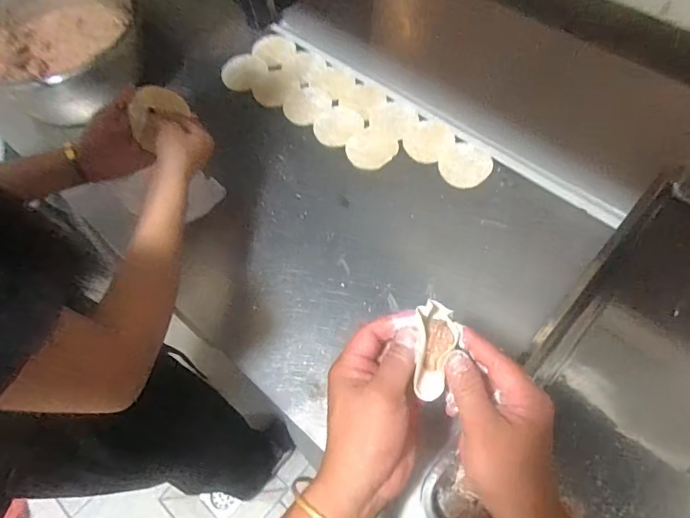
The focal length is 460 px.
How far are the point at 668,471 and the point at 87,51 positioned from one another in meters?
0.978

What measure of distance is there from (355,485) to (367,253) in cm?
36.6

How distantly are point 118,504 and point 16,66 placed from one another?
3.682 feet

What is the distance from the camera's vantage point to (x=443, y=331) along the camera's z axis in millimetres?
366

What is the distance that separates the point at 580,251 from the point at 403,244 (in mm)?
243

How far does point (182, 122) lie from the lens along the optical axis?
0.586 metres

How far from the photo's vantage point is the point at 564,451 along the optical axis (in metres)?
0.501

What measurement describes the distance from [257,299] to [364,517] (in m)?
0.350

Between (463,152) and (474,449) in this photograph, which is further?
(463,152)

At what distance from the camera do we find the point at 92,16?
0.806m

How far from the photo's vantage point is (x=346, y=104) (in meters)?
0.777

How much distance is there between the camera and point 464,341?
1.197 feet

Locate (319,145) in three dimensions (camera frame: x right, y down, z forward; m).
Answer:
(-0.039, -0.182, 0.740)

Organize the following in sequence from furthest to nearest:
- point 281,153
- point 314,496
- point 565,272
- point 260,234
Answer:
point 281,153 > point 260,234 > point 565,272 > point 314,496

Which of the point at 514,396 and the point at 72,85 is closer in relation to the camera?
the point at 514,396

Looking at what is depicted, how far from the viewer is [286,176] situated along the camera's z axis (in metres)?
0.723

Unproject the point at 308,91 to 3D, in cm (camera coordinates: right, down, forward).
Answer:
(-6.2, -28.8, 79.7)

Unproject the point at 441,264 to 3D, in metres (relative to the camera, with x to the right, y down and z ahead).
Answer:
(0.134, 0.007, 0.630)

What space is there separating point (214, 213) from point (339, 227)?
203 mm

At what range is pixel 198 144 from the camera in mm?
559

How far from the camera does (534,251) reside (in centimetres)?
61.8

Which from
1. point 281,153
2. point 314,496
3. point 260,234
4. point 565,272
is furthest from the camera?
point 281,153

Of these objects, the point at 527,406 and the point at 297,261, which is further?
the point at 297,261
